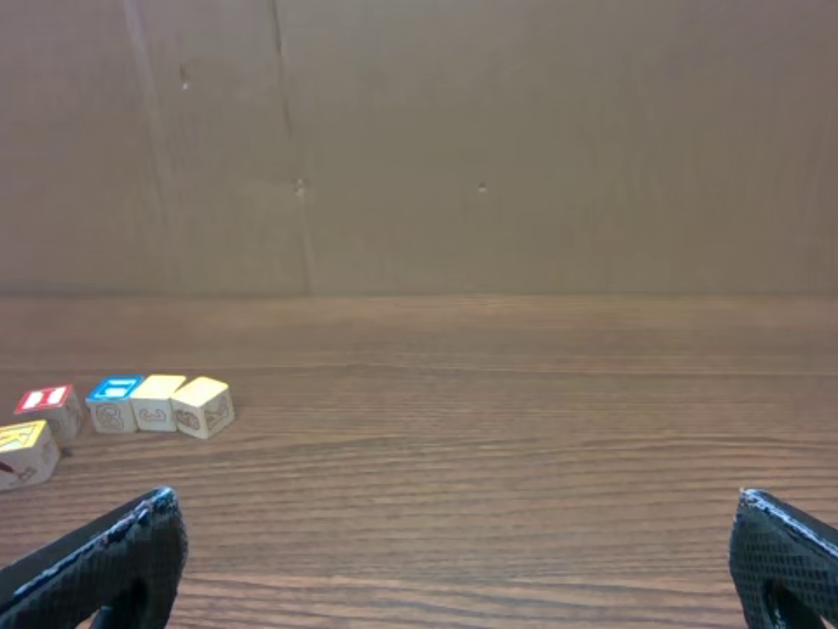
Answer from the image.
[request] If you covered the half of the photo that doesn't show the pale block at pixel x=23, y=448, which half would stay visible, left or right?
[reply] Left
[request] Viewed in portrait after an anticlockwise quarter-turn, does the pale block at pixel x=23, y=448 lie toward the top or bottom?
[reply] Bottom
